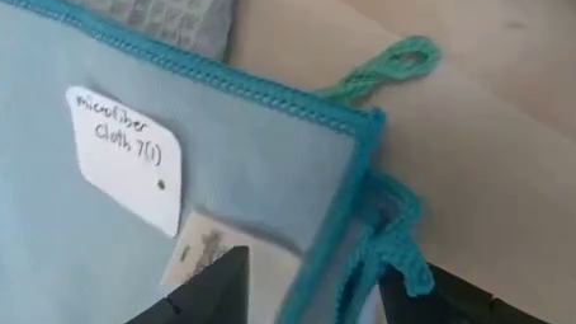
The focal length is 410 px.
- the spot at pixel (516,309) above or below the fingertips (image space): below
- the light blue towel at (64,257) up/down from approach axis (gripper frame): down by 0.026 m
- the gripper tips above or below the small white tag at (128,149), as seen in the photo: below
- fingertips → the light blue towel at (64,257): 0.109 m
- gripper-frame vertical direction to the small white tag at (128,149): up
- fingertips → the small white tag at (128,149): 0.074 m
